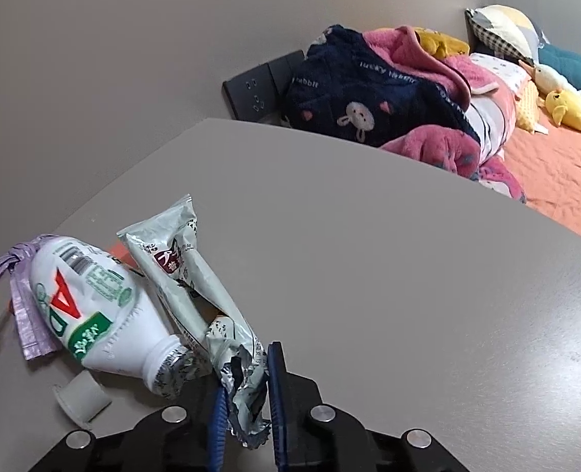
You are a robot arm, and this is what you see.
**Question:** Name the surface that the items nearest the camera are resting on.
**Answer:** A smooth grey tabletop

**Question:** How far is the crumpled silver wrapper located at (197, 290) from where the picture was taken (inches)?
**Answer:** 5.6

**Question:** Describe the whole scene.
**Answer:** A white bottle with a green and red label lies on its side on a grey surface, next to a crumpled silver wrapper, a purple wrapper and a small grey cap. Dark gripper parts show along the bottom edge. In the background are a dark wall plate, a pile of navy and pink fabric with a rabbit design, and an orange-pink bed sheet with soft toys.

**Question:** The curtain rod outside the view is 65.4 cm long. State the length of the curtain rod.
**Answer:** The curtain rod is 65.4 cm long.

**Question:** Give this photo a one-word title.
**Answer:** Clutter

**Question:** The dark wall socket plate located at (253, 90) — depth (inches)?
**Answer:** 17.9

